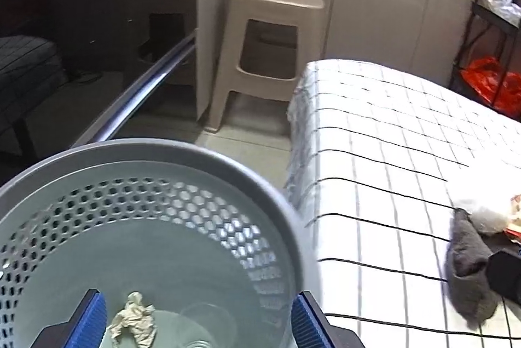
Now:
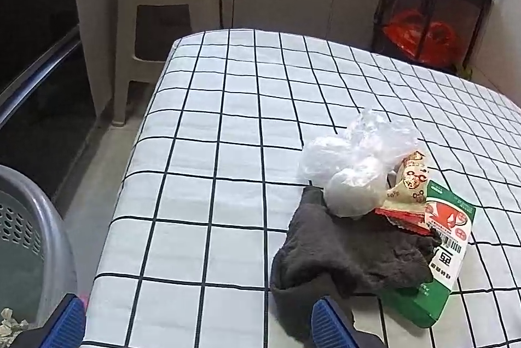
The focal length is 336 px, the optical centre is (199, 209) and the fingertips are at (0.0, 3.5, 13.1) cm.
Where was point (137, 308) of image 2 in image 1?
[362, 288]
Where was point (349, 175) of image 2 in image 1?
[491, 203]
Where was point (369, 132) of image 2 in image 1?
[496, 173]
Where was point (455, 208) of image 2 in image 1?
out of view
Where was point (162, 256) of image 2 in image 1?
[370, 248]
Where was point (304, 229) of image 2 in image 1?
[469, 237]
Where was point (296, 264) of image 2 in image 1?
[471, 260]
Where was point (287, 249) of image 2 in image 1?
[457, 250]
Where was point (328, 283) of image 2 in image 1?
[484, 276]
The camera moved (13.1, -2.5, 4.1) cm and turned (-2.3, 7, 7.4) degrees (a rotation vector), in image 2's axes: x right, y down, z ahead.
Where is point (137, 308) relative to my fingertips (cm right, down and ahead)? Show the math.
In image 1: (362, 288)
Lens distortion: too large to triangulate
Estimated depth ≈ 18.9 cm
Right of the camera ≈ -3.6 cm
Down from the camera ≈ 5.8 cm
Offset = (right, down, depth) − fingertips = (-3.6, 5.8, 18.9) − (0.0, 3.5, 13.1) = (-3.6, 2.3, 5.8) cm
Between the fingers? no
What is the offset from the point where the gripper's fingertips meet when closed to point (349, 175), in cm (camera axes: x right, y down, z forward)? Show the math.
In image 1: (491, 203)
Lens distortion: too large to triangulate
Estimated depth ≈ 20.2 cm
Right of the camera ≈ 9.7 cm
Down from the camera ≈ -2.2 cm
Offset = (right, down, depth) − fingertips = (9.7, -2.2, 20.2) − (0.0, 3.5, 13.1) = (9.7, -5.7, 7.1) cm
Between the fingers? no
